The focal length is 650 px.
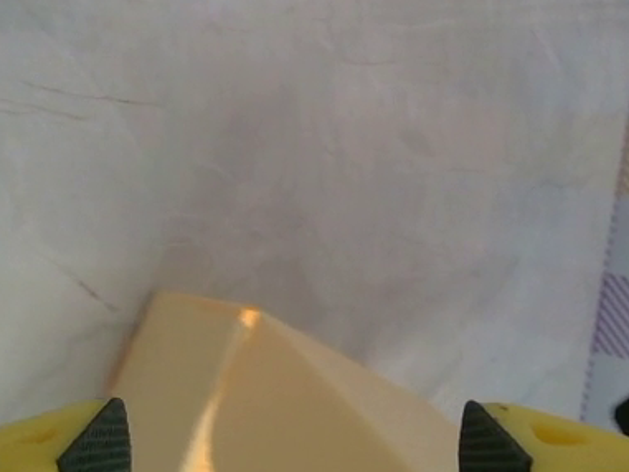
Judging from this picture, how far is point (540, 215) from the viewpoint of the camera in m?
0.494

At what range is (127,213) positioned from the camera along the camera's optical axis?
7.92 inches

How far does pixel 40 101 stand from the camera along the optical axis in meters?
0.172

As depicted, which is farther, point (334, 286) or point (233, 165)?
point (334, 286)

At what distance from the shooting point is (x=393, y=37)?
301 millimetres

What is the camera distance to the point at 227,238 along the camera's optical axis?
9.35 inches

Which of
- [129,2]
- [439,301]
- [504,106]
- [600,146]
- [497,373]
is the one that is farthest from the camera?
[600,146]

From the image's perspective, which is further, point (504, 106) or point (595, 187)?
point (595, 187)

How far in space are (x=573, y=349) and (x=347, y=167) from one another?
0.425 m

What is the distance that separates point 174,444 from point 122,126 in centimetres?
9.3

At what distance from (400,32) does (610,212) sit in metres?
0.435

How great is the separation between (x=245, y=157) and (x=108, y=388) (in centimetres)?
9.3

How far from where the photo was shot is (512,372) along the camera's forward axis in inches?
19.67

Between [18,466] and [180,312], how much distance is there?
5.31 inches

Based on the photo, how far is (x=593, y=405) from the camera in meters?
0.741

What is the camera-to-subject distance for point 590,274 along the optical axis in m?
0.626

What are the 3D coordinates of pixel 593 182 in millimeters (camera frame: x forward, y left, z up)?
(591, -252, 49)

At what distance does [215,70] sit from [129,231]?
63 millimetres

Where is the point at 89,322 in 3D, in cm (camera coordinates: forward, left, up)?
(19.7, 6.9, -2.6)

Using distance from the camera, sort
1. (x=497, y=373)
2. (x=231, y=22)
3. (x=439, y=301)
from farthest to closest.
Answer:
(x=497, y=373)
(x=439, y=301)
(x=231, y=22)

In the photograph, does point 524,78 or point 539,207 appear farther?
point 539,207

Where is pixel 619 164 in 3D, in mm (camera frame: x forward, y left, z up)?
(654, -305, 73)

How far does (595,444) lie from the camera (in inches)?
3.02
